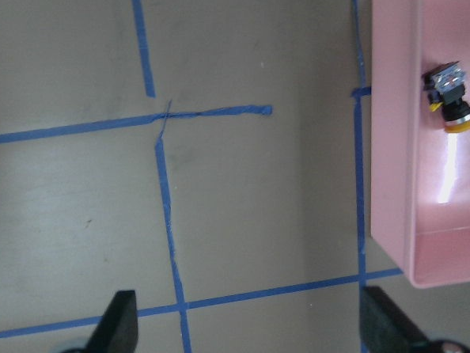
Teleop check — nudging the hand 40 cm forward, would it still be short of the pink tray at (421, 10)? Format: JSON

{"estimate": false}

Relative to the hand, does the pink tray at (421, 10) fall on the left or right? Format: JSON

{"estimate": "right"}

